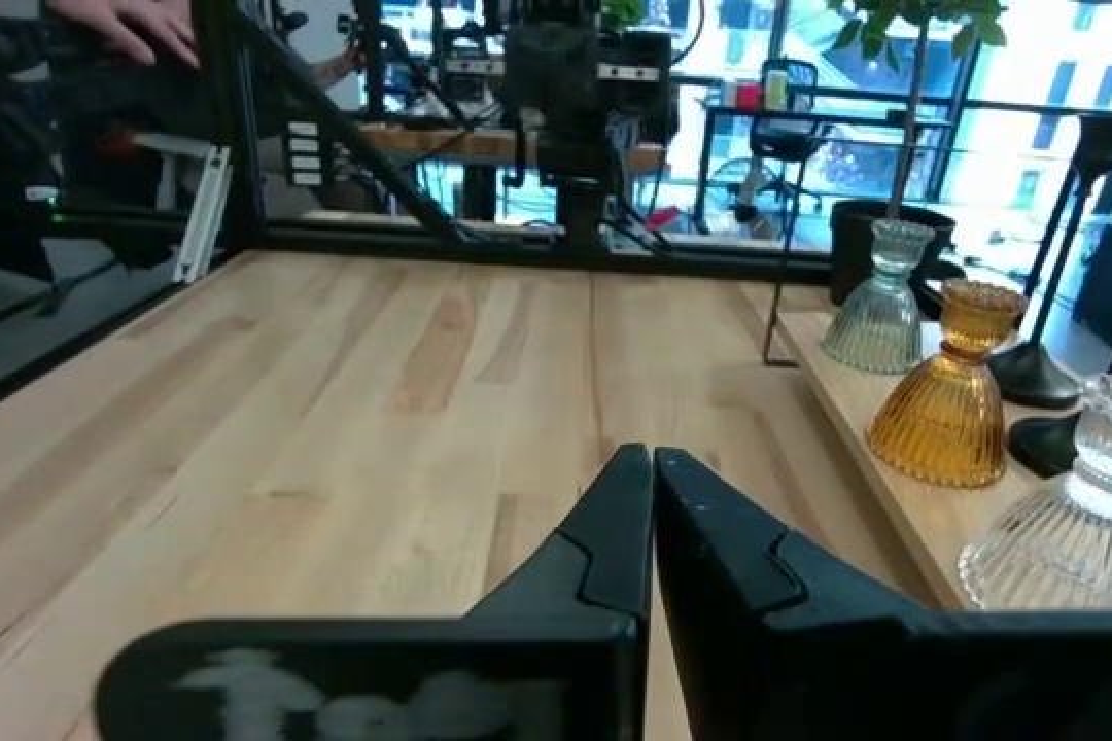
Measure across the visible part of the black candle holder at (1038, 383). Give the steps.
Real size ≈ 17.5 cm
Edge pixels: (1027, 404), (1097, 113)
Size in pixels = sqrt((1097 - 1027)^2 + (404 - 113)^2) = 299 px
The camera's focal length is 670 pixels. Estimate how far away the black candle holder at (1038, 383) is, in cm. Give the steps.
Distance from the camera = focal length * real size / size in pixels = 670 * 17.5 / 299 = 39.2 cm
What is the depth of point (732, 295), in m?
0.723
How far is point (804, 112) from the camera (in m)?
3.860
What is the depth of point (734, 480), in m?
0.405
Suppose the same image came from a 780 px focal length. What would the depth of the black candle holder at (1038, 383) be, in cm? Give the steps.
Distance from the camera = focal length * real size / size in pixels = 780 * 17.5 / 299 = 45.7 cm
